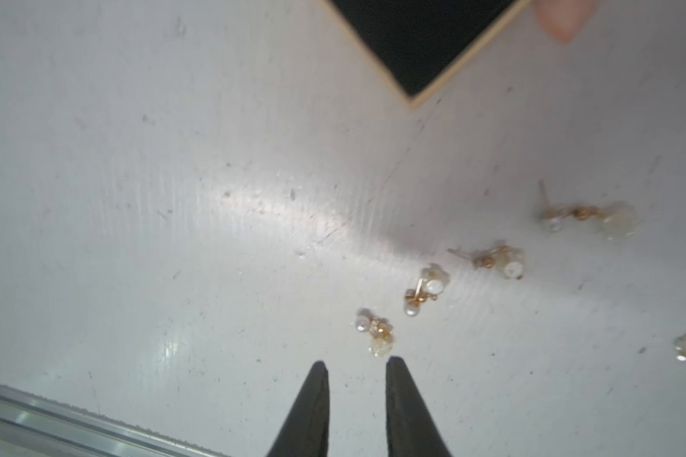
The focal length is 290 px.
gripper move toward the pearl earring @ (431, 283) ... right: 4.1 cm, up: 0.2 cm, forward: 3.9 cm
